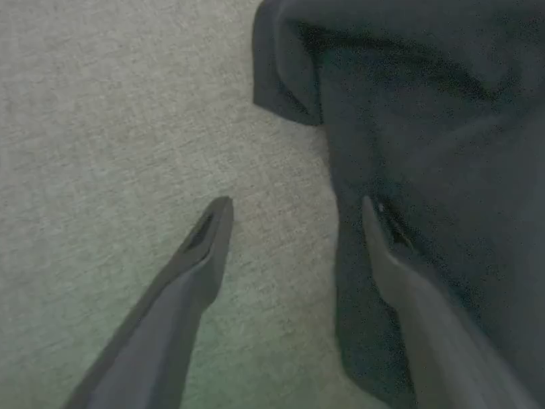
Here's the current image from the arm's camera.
### Kindly provide the distance between the point at 248,121 and the point at 34,49.
Options: 2.0 centimeters | 8.9 centimeters | 0.9 centimeters | 4.2 centimeters
8.9 centimeters

### what depth is the point at 171,64 at
Options: 12.7 centimeters | 24.8 centimeters
12.7 centimeters

### Estimate the distance between the camera and the point at 248,121.
Options: 12.4 centimeters | 5.7 centimeters
12.4 centimeters

### What distance separates the point at 91,35 from the camera?
Options: 6.2 centimeters | 12.9 centimeters | 26.5 centimeters
12.9 centimeters

### I'd like the distance from the camera to the point at 34,49.
Options: 12.7 centimeters | 4.5 centimeters | 7.6 centimeters
12.7 centimeters

### What's the distance between the point at 228,380 and the point at 91,35?
Options: 7.3 centimeters | 3.9 centimeters | 13.7 centimeters
13.7 centimeters

### Estimate how far the point at 191,146 lies from the point at 346,299 in the physical scene.
Options: 14.2 centimeters | 7.5 centimeters
7.5 centimeters

### So how far away from us is the point at 228,380 in this picture?
Options: 19.6 centimeters | 5.8 centimeters | 10.7 centimeters | 3.2 centimeters
10.7 centimeters

